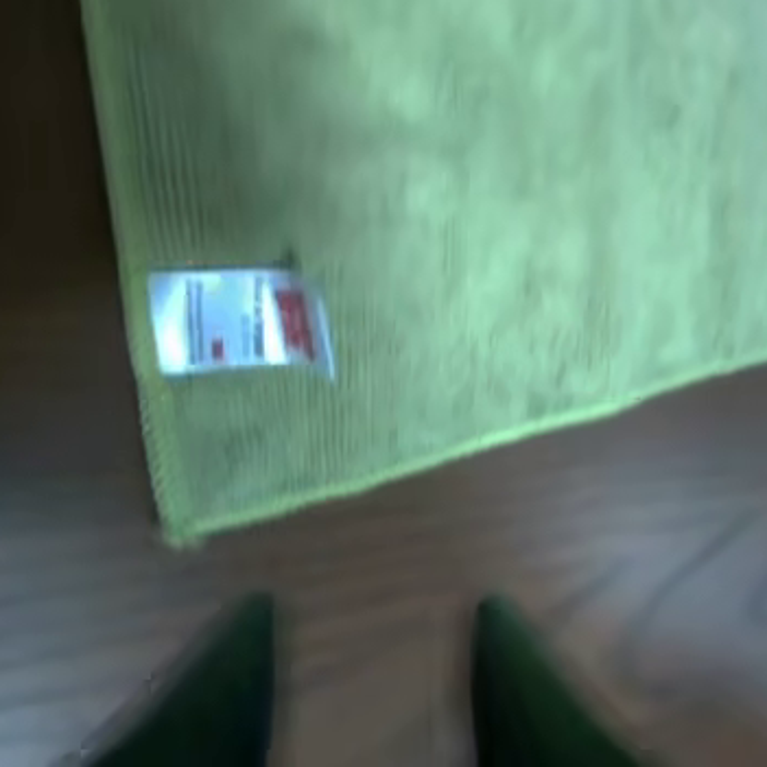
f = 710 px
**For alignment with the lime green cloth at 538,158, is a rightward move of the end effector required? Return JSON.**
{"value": true}

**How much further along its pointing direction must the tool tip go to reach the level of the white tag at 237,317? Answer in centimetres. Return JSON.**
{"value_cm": 7.3}

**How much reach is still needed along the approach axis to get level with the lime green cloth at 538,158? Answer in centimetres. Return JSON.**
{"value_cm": 13.2}

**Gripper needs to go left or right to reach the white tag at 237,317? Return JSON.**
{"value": "left"}

